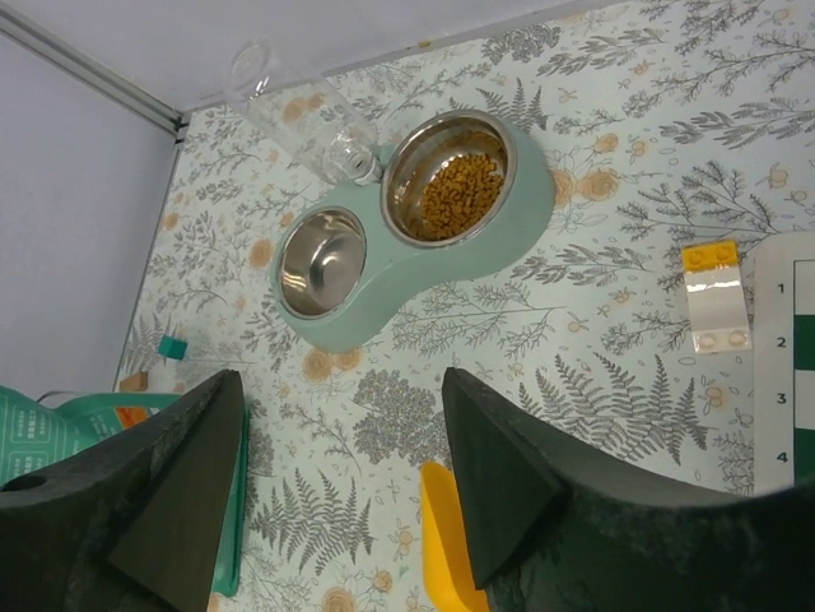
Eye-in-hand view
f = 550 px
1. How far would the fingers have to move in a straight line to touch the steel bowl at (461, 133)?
roughly 16.6 inches
